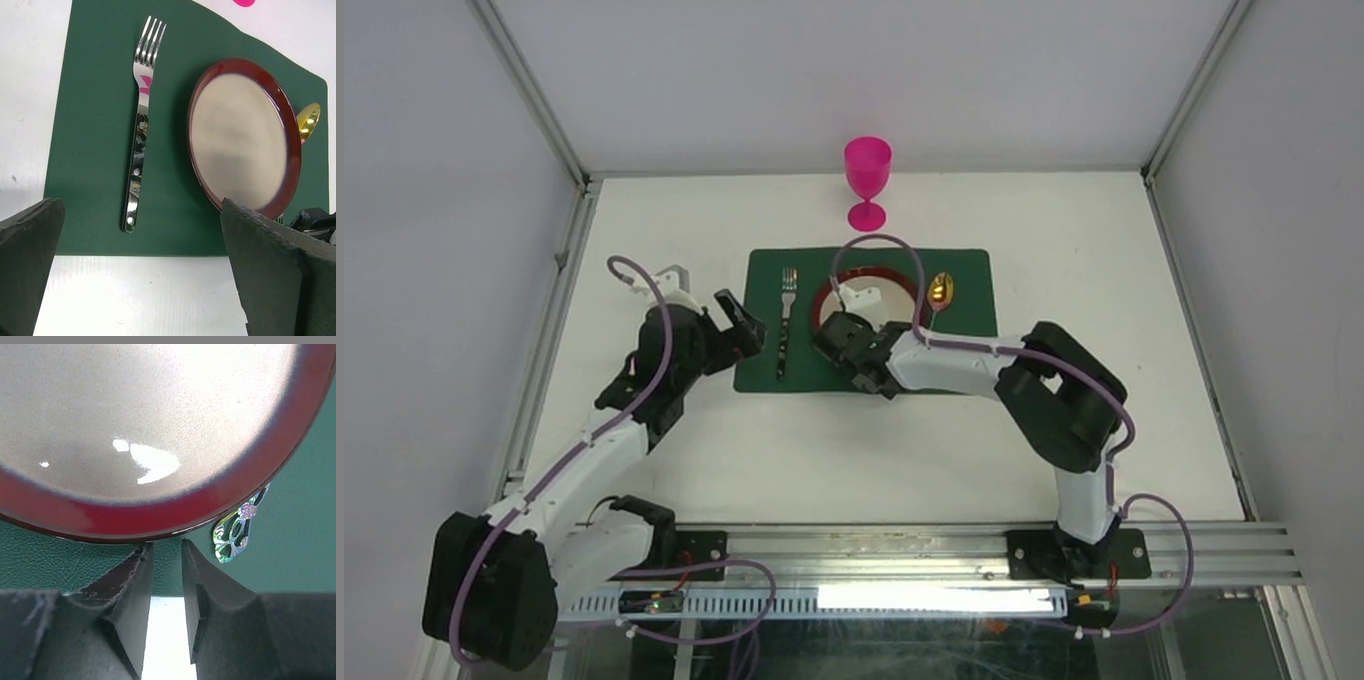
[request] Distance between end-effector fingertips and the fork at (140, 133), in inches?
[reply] 5.1 inches.
